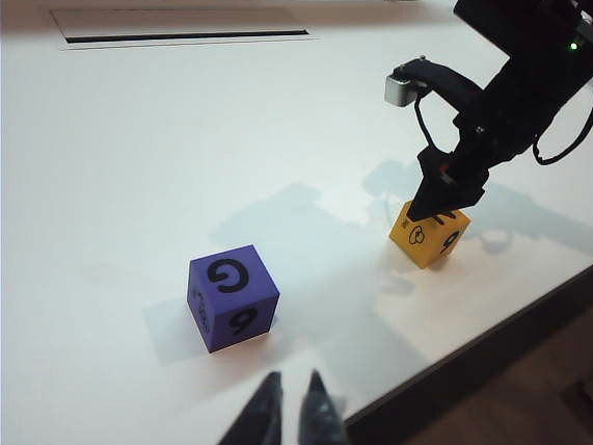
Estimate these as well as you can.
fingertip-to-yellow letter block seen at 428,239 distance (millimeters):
373
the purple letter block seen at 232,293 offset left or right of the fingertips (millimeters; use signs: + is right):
-70
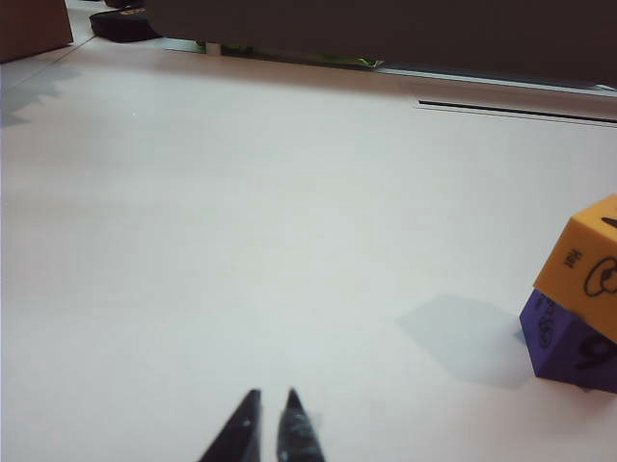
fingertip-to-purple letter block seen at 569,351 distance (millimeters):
219
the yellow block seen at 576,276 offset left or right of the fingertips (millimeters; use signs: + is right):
146
